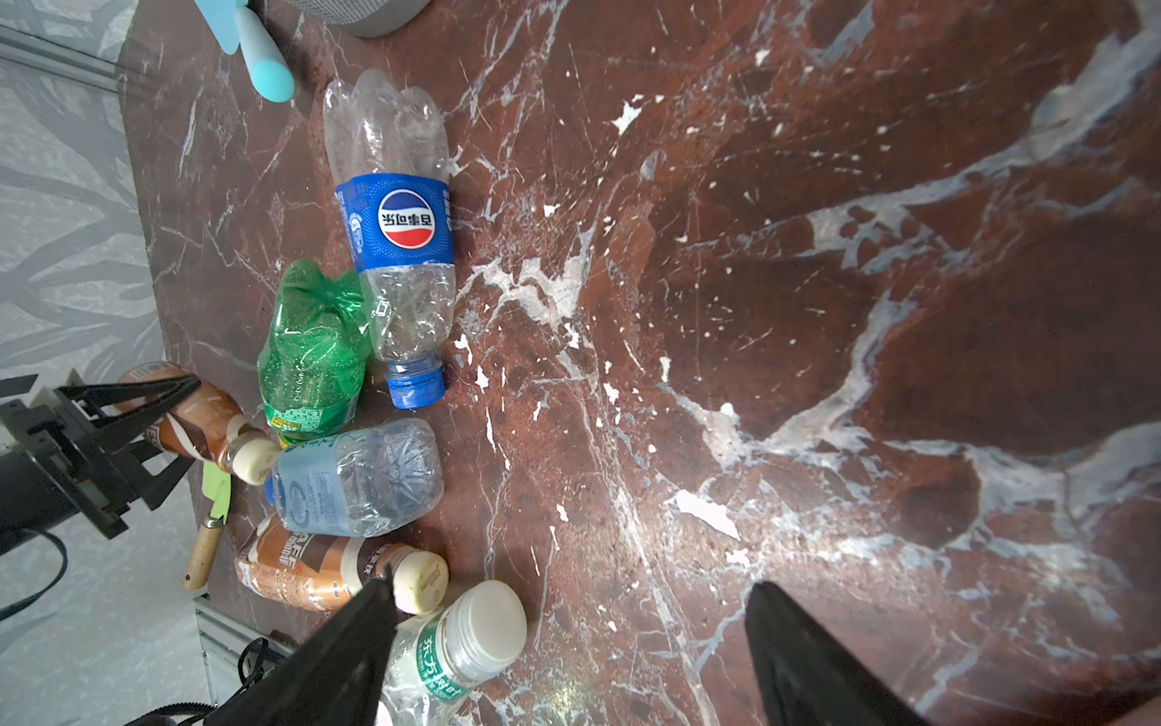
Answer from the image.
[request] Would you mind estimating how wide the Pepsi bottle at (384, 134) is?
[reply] ~50 millimeters
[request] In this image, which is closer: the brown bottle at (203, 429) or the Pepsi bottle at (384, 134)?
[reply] The Pepsi bottle
